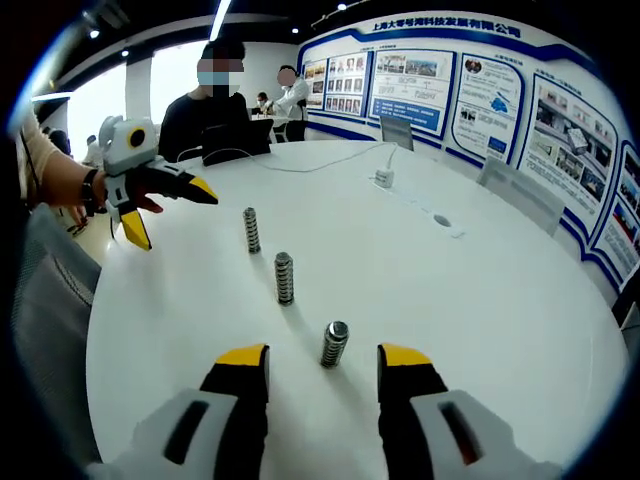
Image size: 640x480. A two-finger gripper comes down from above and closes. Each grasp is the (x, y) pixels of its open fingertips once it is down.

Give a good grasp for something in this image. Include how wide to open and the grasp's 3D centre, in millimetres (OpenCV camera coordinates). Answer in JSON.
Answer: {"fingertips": [[231, 241], [270, 225]], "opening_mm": 53, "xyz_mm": [-84, -17, 235]}

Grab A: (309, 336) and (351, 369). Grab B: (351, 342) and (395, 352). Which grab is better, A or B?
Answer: A

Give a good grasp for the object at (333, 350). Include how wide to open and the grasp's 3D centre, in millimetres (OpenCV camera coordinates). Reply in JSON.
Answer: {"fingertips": [[307, 342], [358, 356]], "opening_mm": 38, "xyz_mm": [6, 72, 137]}

